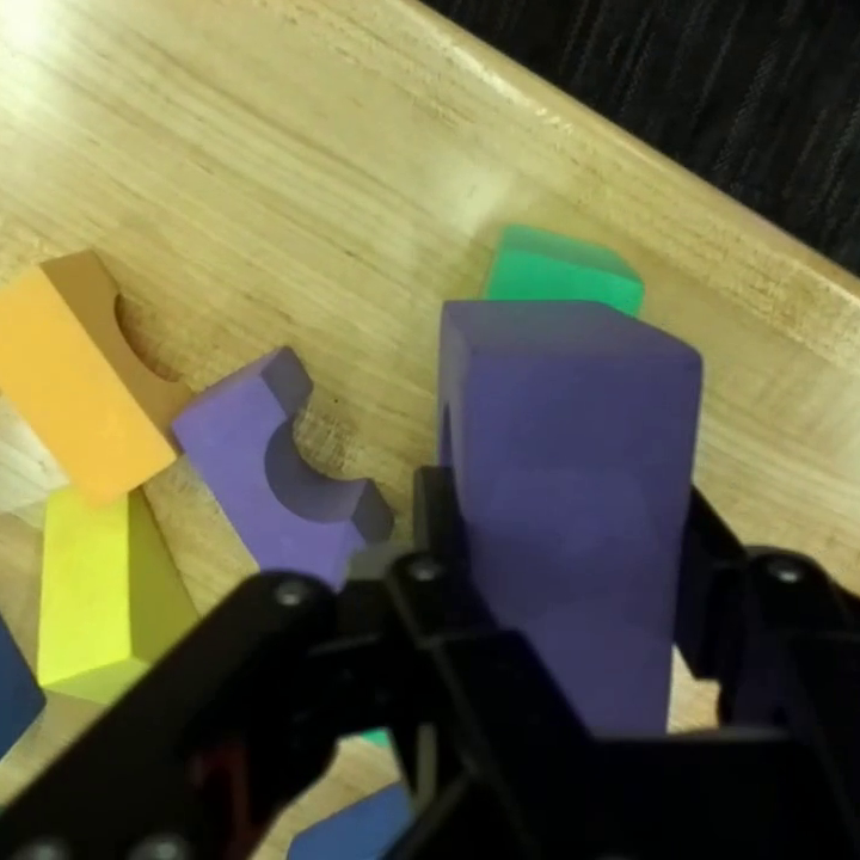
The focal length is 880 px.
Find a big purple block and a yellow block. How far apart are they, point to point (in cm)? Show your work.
Big purple block: at (306, 517), depth ≈ 28.5 cm
Yellow block: at (99, 407), depth ≈ 28.2 cm
Offset in the image plane ≈ 7.5 cm
Depth offset = 28.5 − 28.2 = 0.3 cm
Straight-line distance = √(offset in the image plane² + depth offset²) = √(7.5² + 0.3²) = 7.5 cm
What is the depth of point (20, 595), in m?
0.357
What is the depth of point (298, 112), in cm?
28.4
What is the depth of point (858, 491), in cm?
29.6
